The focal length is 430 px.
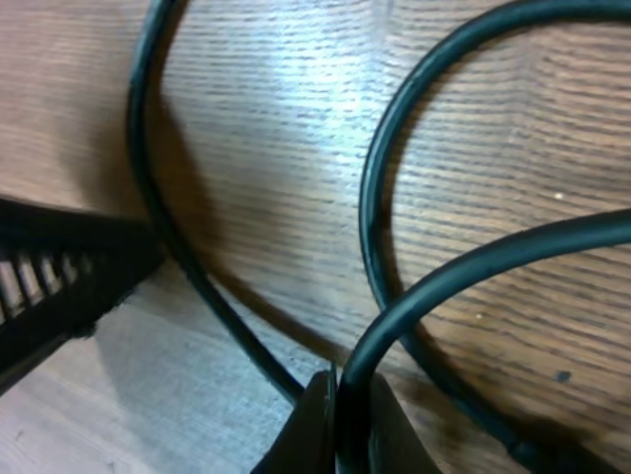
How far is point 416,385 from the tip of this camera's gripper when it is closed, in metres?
0.025

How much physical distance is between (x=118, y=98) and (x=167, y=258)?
2.40 inches

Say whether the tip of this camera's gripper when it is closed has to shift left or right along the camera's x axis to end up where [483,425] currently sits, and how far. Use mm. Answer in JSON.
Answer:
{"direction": "right", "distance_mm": 33}

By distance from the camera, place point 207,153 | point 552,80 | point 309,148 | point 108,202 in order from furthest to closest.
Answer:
point 108,202 → point 207,153 → point 309,148 → point 552,80

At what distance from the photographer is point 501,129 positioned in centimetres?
9.2

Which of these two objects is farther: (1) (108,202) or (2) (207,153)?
(1) (108,202)

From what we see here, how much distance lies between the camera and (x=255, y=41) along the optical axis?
124mm

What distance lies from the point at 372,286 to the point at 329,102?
0.050 m

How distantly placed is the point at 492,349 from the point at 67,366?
0.610ft

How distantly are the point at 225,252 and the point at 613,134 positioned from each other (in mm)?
110

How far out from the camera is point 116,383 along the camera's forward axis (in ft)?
0.593

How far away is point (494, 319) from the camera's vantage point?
0.097 metres

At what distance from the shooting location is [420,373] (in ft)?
0.357

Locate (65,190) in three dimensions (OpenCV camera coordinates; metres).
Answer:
(-0.103, -0.019, 0.184)

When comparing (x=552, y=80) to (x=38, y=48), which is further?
(x=38, y=48)

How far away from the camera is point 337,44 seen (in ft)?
0.364

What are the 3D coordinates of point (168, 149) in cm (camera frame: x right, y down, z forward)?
(-4.9, -3.0, 14.8)

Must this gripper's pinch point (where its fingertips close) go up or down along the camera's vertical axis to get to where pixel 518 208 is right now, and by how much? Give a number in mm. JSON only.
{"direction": "up", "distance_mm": 41}

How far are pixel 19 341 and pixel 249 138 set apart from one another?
0.079 m

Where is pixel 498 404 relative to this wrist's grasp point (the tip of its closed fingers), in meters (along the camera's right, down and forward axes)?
(0.036, 0.006, 0.004)

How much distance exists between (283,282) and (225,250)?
24mm

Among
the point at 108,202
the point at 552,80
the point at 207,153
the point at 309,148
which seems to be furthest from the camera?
the point at 108,202

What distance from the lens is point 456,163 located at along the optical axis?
9.8 cm

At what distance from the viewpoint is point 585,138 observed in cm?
8.3

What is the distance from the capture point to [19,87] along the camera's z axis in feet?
0.635

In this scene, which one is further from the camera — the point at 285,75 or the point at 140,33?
the point at 140,33

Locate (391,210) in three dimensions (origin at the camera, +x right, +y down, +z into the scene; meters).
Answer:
(0.020, -0.007, 0.108)
